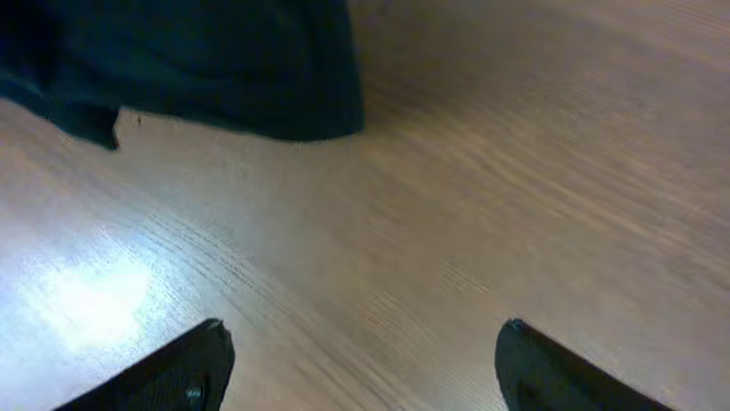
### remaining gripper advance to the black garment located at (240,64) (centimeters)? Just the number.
19.4

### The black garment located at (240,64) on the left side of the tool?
yes

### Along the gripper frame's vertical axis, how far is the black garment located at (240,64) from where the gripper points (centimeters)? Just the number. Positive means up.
5.4

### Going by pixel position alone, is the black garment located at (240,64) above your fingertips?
yes

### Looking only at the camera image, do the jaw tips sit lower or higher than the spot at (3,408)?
higher

